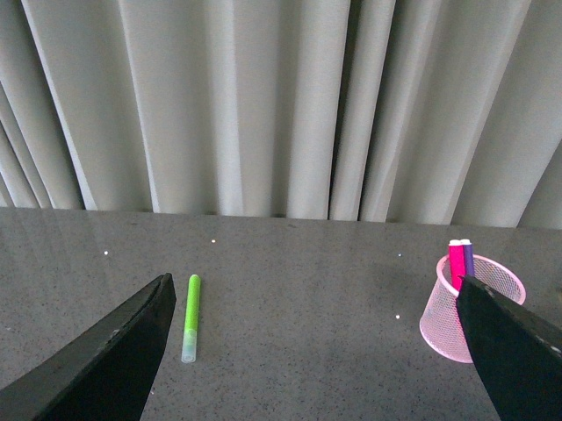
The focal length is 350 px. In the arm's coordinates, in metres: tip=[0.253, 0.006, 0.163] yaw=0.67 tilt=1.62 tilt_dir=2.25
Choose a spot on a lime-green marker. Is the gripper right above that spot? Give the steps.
Lime-green marker: at (191, 305)
Where the gripper would land: below the image
Offset right in the image ≈ -0.115 m
Offset up in the image ≈ 0.265 m
Image right, in the arm's axes = (cos(yaw), sin(yaw)) = (cos(0.67), sin(0.67)) = (0.784, 0.621)
Image up, in the arm's axes = (-sin(yaw), cos(yaw)) = (-0.621, 0.784)
Move = offset right × image right + offset up × image up = -0.115 × (0.784, 0.621) + 0.265 × (-0.621, 0.784) = (-0.255, 0.136) m
New position = tip + move = (0.253, 0.006) + (-0.255, 0.136) = (-0.002, 0.142) m
Length of the move = √((-0.255)² + 0.136²) = 0.289 m
Lined up (within 0.02 m)? 0.289 ≥ 0.02, so no
